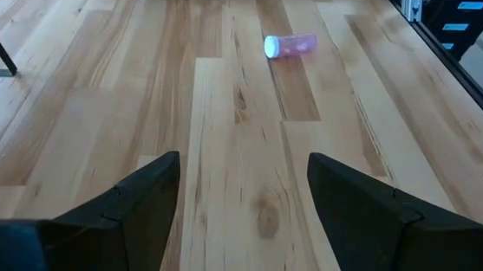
what's the in-plane offset to the small pink bottle from the tool tip's line
I need it in cm. Format: JSON Positive means right and down.
=> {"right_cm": 6.0, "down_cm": -2.1}
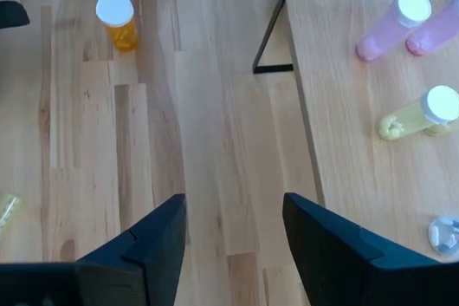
what's the in-plane offset to the pink bottle near (411, 14) from the tool tip's line
I need it in cm. Format: JSON Positive means right and down.
=> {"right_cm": 14.1, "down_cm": -8.3}
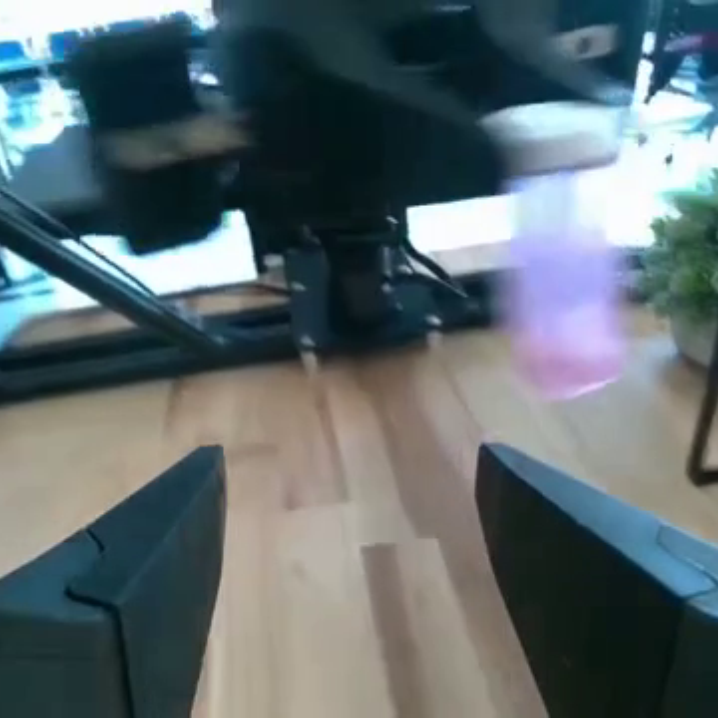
what's the in-plane offset to the pink bottle from the tool tip's line
I need it in cm. Format: JSON Use signs: + is right and down.
=> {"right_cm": 5.2, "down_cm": -5.2}
